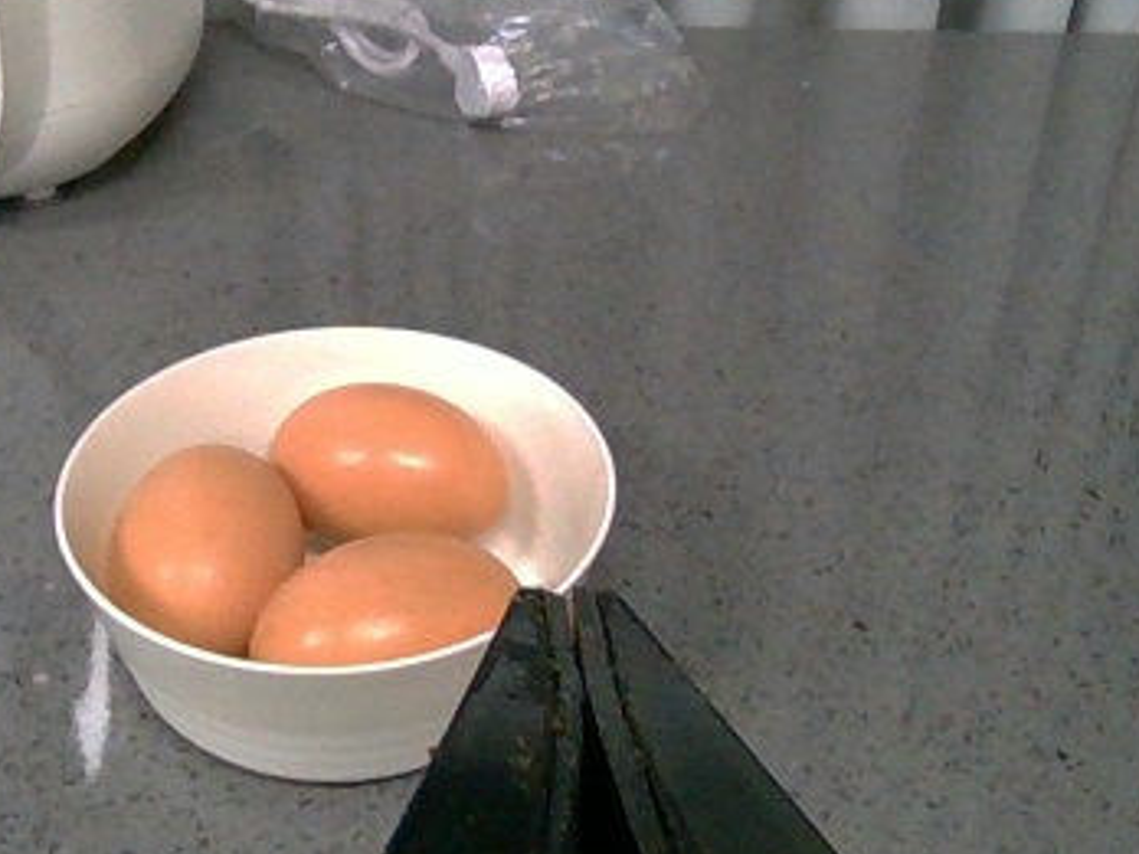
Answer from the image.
To look directly at the white bowl at (306, 724), should a person sharing the camera's viewpoint turn right or left? Answer: Left
Right or left: which direction should I push the white bowl at (306, 724) to close its gap with the photo's centre line? Answer: Right
If you covered the half of the photo that doesn't show the egg at (384, 597), which half would stay visible, right or left? Answer: Left
Suppose you stand behind the camera facing the same way. Which shoulder, right or left, is the egg at (384, 597) farther from? Answer: Right
